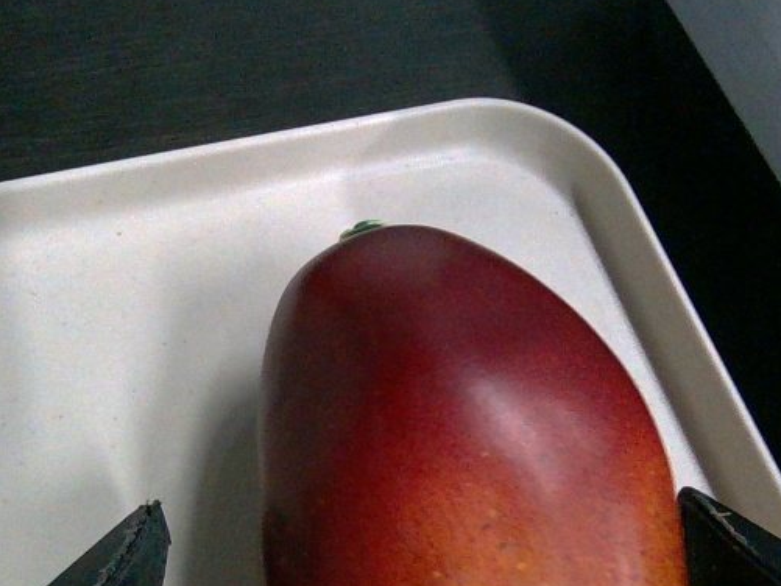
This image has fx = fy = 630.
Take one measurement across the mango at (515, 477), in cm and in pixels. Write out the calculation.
Real size ≈ 5.4 cm
Opposite edges: (265, 477), (671, 477)
Size in pixels = 671 − 265 = 406 px
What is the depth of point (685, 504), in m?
0.094
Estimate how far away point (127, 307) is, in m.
0.140
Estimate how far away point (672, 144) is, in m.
0.169
